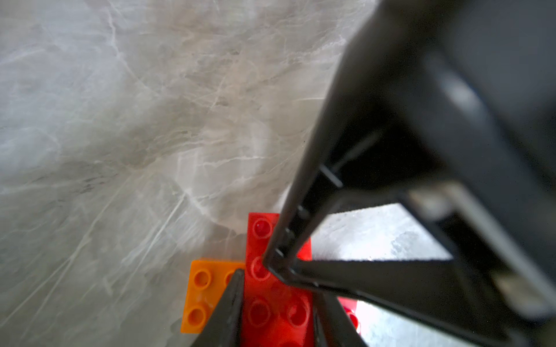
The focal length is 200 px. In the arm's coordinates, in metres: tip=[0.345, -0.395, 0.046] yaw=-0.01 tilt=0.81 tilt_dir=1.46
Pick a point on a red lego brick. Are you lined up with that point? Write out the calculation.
Red lego brick: pixel (276, 319)
Where the gripper would land if it went straight down: (277, 281)
Offset right in the image ≈ -0.001 m
Offset up in the image ≈ -0.011 m
Image right, in the arm's axes = (cos(yaw), sin(yaw)) = (cos(-0.01), sin(-0.01)) = (1.000, -0.010)
Image up, in the arm's axes = (-sin(yaw), cos(yaw)) = (0.010, 1.000)
Move = offset right * image right + offset up * image up = -0.001 * (1.000, -0.010) + (-0.011) * (0.010, 1.000) = (-0.001, -0.011) m
Goal = tip + move = (0.345, -0.395) + (-0.001, -0.011) = (0.344, -0.406) m
Distance to move = sqrt((-0.001)^2 + (-0.011)^2) = 0.011 m
Lined up (within 0.02 m)? 0.011 < 0.02, so yes
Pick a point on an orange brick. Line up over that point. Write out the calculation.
Orange brick: pixel (211, 273)
Where the gripper would land if it went straight down: (277, 281)
Offset right in the image ≈ -0.034 m
Offset up in the image ≈ 0.003 m
Image right, in the arm's axes = (cos(yaw), sin(yaw)) = (cos(-0.01), sin(-0.01)) = (1.000, -0.010)
Image up, in the arm's axes = (-sin(yaw), cos(yaw)) = (0.010, 1.000)
Move = offset right * image right + offset up * image up = -0.034 * (1.000, -0.010) + 0.003 * (0.010, 1.000) = (-0.034, 0.003) m
Goal = tip + move = (0.345, -0.395) + (-0.034, 0.003) = (0.311, -0.392) m
Distance to move = sqrt((-0.034)^2 + 0.003^2) = 0.034 m
Lined up already (within 0.02 m)? 0.034 >= 0.02, so no
